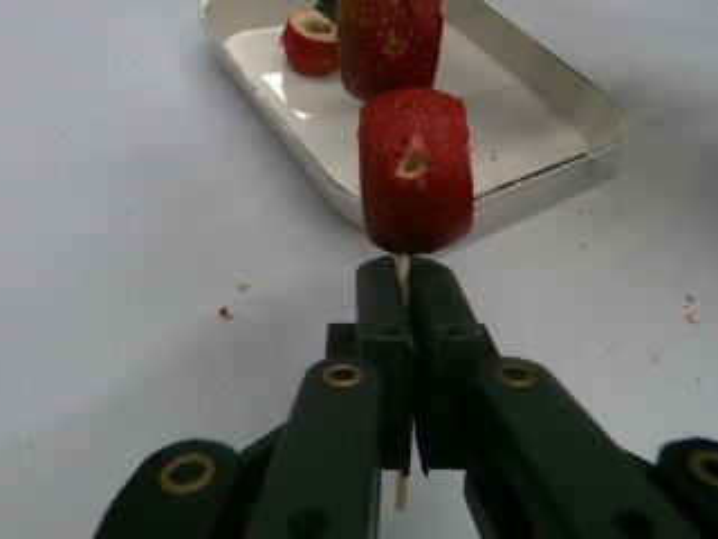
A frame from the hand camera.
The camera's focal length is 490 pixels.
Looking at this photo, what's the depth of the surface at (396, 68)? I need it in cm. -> 8.9
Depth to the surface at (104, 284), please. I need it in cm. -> 13.7
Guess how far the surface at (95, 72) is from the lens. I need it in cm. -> 19.2
